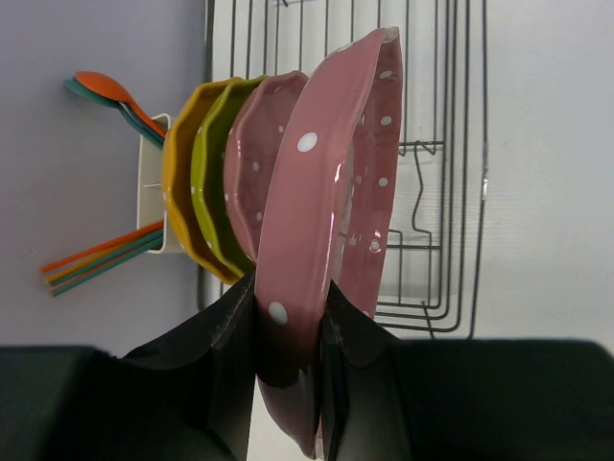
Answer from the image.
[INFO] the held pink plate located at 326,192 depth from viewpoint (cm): 10
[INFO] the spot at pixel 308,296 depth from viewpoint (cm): 10
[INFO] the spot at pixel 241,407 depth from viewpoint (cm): 10
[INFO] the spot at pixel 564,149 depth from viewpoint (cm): 37
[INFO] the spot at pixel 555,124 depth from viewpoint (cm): 37
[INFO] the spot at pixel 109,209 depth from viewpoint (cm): 37
